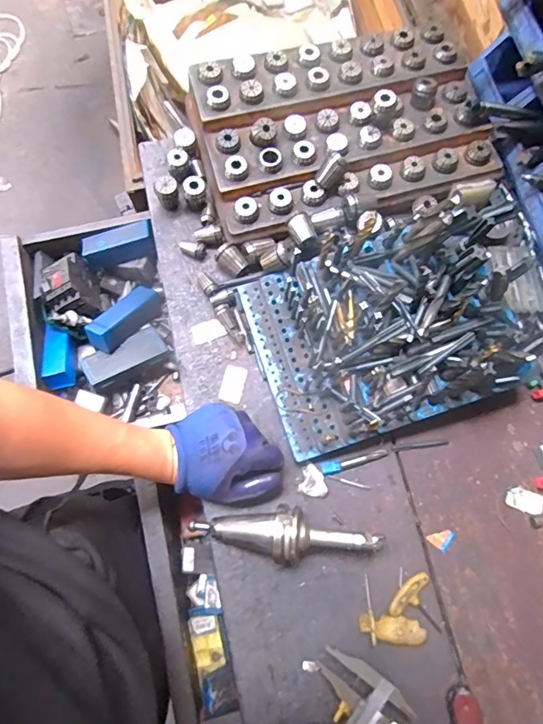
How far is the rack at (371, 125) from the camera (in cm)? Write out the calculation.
Edges: (208, 187), (491, 125)
Actual size across the view: about 38.9 cm
Apparent size = sqrt((491 - 208)^2 + (187 - 125)^2) = 290 px
Focal length: about 460 px
Distance from the camera = focal length * actual size / apparent size = 460 * 38.9 / 290 = 61.7 cm
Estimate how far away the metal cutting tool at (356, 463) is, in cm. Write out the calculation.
Edges: (318, 469), (388, 454)
Actual size across the view: about 8.5 cm
Apparent size = sqrt((388 - 318)^2 + (469 - 454)^2) = 72 px
Distance from the camera = focal length * actual size / apparent size = 460 * 8.5 / 72 = 54.3 cm
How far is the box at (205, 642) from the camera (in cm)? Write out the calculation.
Edges: (199, 615), (211, 673)
Actual size across the view: about 7.7 cm
Apparent size = sqrt((211 - 199)^2 + (673 - 615)^2) = 59 px
Distance from the camera = focal length * actual size / apparent size = 460 * 7.7 / 59 = 60.0 cm
